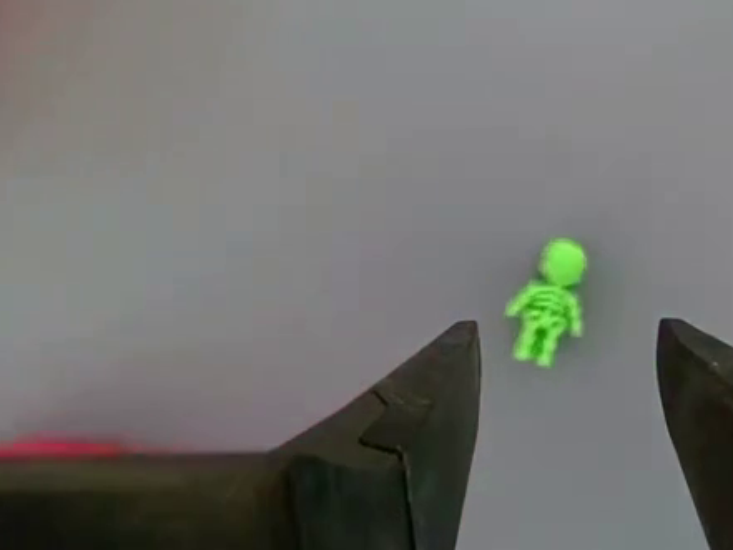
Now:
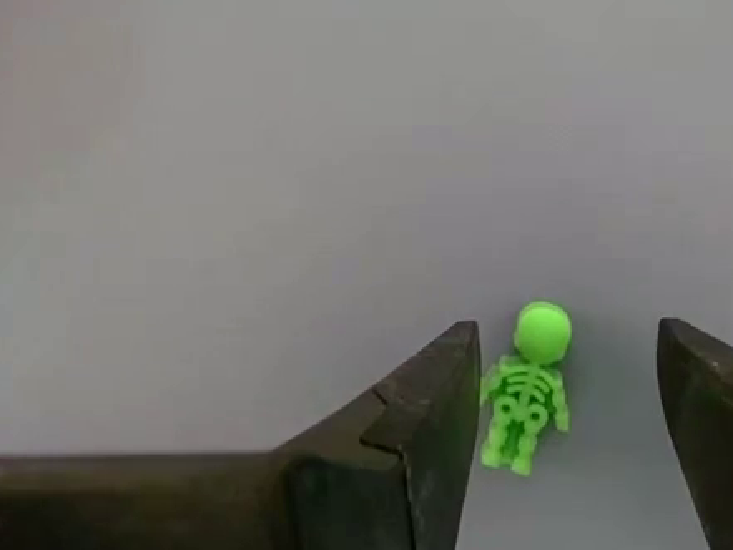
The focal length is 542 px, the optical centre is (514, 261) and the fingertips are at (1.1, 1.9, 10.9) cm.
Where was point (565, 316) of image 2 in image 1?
[583, 249]
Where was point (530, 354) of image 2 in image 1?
[553, 278]
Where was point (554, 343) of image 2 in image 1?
[573, 269]
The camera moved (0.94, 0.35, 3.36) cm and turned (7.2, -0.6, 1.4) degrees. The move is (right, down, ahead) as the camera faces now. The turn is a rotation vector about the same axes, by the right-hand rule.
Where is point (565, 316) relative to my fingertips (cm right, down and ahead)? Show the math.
Same point in image 1: (583, 249)
Lens distortion: small
Without the rotation = (583, 249) rotated by (-7.2, 0.6, -1.4) degrees = (590, 316)
Parallax in x = 590 - 565 = 25 px
Pixels from centre = 590 - 514 = 76 px
Depth = (focal length * move right - pixels from centre * move ahead) / parallax = (542 * 0.94 - 76 * 3.36) / 25 = (509.48 - 255.36) / 25 = 254.12 / 25 = 10.2 cm
Right of the camera = (x - centre x) * depth / focal length = (565 - 514) * 10.2 / 542 = 1.0 cm
Down from the camera = (y - centre y) * depth / focal length = (316 - 261) * 10.2 / 542 = 1.0 cm
Offset = (right, down, depth) - fingertips = (1.0, 1.0, 10.2) - (1.1, 1.9, 10.9) = (-0.1, -0.9, -0.7) cm
If I closed now, would that point be between the fingertips? maybe
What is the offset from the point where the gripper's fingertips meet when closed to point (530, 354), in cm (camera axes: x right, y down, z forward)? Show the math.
Same point in image 1: (553, 278)
Lens distortion: small
Without the rotation = (553, 278) rotated by (-7.2, 0.6, -1.4) degrees = (560, 346)
Parallax in x = 560 - 530 = 30 px
Pixels from centre = 560 - 514 = 46 px
Depth = (focal length * move right - pixels from centre * move ahead) / parallax = (542 * 0.94 - 46 * 3.36) / 30 = (509.48 - 154.56) / 30 = 354.92 / 30 = 11.8 cm
Right of the camera = (x - centre x) * depth / focal length = (530 - 514) * 11.8 / 542 = 0.3 cm
Down from the camera = (y - centre y) * depth / focal length = (354 - 261) * 11.8 / 542 = 2.0 cm
Offset = (right, down, depth) - fingertips = (0.3, 2.0, 11.8) - (1.1, 1.9, 10.9) = (-0.8, 0.1, 0.9) cm
If I closed now, would that point be between the fingertips? maybe
